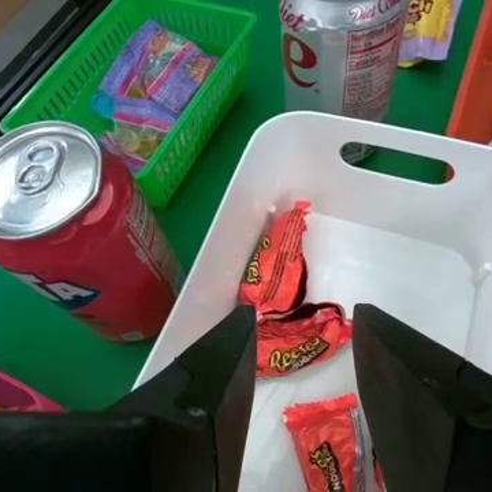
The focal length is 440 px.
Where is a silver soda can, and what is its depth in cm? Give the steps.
Location: (340, 33)
Endpoints: (283, 60), (397, 60)
Size in the image = 397 - 283 = 114 px
True size ≈ 5.9 cm
Distance = focal length × true size / size in the image = 440 × 5.9 / 114 = 22.8 cm
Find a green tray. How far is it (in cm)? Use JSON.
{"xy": [215, 26], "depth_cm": 31.6}
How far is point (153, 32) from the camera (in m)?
0.33
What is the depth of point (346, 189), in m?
0.25
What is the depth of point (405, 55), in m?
0.33
